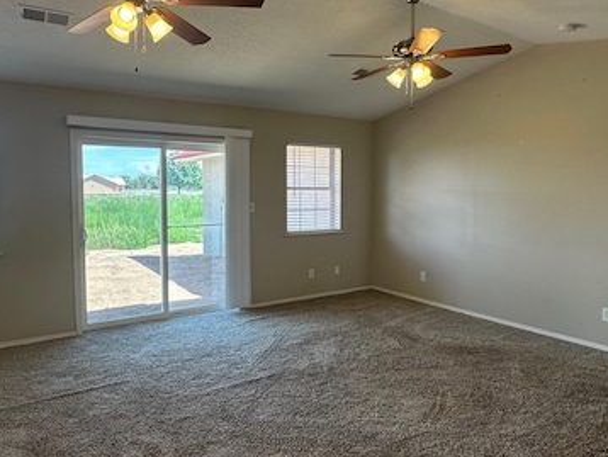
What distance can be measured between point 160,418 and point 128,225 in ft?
7.96

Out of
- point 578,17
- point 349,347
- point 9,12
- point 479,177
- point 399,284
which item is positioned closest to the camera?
point 9,12

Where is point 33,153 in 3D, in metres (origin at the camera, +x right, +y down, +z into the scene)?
(-2.52, -0.69, 4.25)

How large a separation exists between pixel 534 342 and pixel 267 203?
3156mm

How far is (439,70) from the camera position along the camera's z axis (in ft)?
11.2

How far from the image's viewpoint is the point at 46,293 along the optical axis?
4438 millimetres

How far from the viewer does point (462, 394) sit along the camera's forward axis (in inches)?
140

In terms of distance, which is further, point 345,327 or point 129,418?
point 345,327

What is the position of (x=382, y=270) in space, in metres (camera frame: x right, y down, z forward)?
(1.06, 0.58, 6.76)

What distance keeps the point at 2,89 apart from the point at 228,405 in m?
3.36

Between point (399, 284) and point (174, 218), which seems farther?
point (399, 284)

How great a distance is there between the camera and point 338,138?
6.39 m

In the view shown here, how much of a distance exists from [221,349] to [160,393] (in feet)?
3.21

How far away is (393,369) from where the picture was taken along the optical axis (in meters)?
3.99

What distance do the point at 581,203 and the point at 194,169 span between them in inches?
154

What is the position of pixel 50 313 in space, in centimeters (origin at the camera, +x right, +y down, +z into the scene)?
(-245, 81, 447)

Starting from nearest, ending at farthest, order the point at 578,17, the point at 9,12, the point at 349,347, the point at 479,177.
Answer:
1. the point at 9,12
2. the point at 578,17
3. the point at 349,347
4. the point at 479,177

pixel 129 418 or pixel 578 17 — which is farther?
pixel 578 17

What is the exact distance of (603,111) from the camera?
4449 mm

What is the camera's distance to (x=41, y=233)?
4349 mm

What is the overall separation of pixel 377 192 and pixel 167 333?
346 cm

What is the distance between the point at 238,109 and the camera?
5510mm

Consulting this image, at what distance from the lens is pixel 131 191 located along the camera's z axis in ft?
16.1
